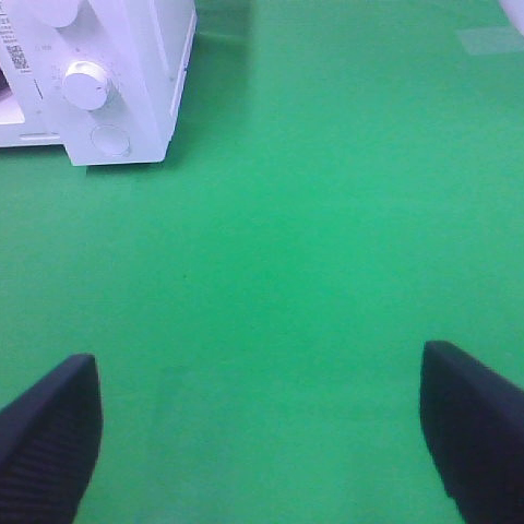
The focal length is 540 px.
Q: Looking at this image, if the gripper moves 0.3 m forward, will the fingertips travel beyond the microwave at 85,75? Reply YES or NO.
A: NO
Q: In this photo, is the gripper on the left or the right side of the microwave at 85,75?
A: right
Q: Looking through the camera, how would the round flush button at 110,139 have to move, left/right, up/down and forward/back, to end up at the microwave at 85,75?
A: left 0.003 m, up 0.038 m, back 0.064 m
